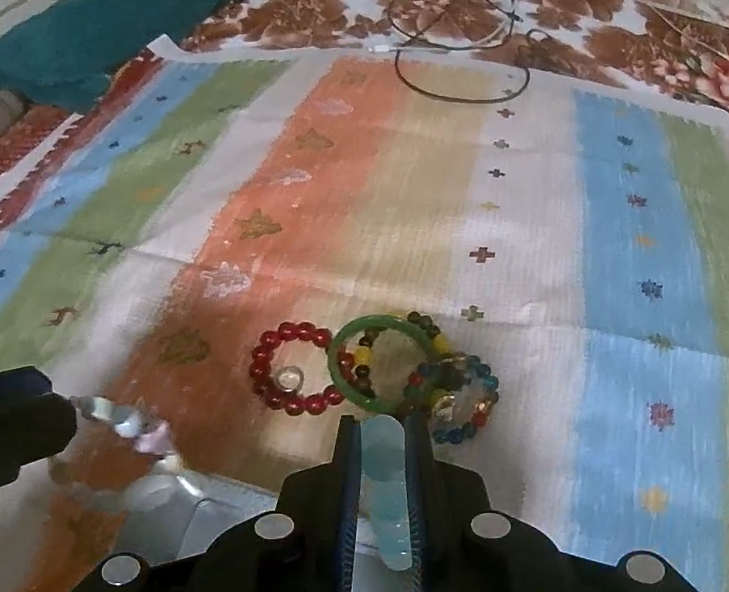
Input: Please report the distance between the lens and the spot at x=324, y=335. Reply in plain English.
Output: 34.4 cm or so.
Input: Please report the distance between the lens and the spot at x=75, y=37. Reply in plain English.
Output: 64.8 cm or so.
Input: Please report the distance between the lens and the spot at x=257, y=467. Reply in plain English.
Output: 28.5 cm or so.
Input: Please report the distance between the lens and the spot at x=582, y=512. Reply in plain English.
Output: 24.8 cm or so.
Input: Please report the distance between the lens and the spot at x=691, y=368. Reply in plain English.
Output: 30.0 cm or so.
Input: Please report the distance between the lens and the spot at x=454, y=488. Reply in plain English.
Output: 9.1 cm or so.
Input: Depth reading at the spot at x=350, y=332? Reply in plain English.
Output: It's 34.4 cm away.
